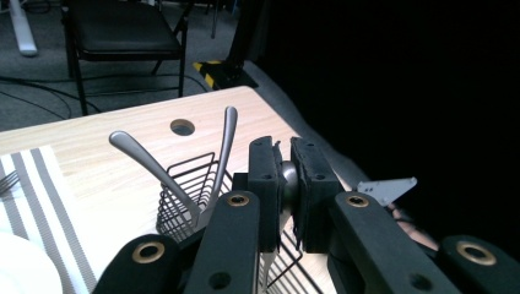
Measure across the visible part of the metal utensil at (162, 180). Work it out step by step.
Physical span: about 13.4 cm
Endpoints: (114, 132), (198, 216)
Apparent span = sqrt((198 - 114)^2 + (216 - 132)^2) = 119 px
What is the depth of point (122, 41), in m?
1.03
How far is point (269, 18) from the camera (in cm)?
161.8
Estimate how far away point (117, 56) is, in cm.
103.7
